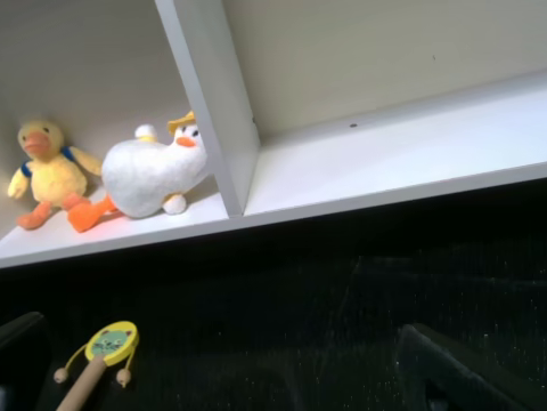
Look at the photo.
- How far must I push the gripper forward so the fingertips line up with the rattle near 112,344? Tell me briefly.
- Around 168 millimeters forward.
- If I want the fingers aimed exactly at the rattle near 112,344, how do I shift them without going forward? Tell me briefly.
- 110 millimeters left and 198 millimeters down, then it's aligned.
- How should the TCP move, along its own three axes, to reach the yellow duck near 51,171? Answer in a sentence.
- The hand-frame displacement from the fingertips to the yellow duck near 51,171 is 221 millimeters left, 100 millimeters down and 341 millimeters forward.
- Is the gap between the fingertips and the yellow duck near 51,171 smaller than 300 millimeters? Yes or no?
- no
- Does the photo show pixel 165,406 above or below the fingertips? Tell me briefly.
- Pixel 165,406 appears below the fingertips in the photo.
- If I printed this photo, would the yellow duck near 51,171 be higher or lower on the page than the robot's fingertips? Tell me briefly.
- In the photo, the yellow duck near 51,171 appears higher than the robot's fingertips.
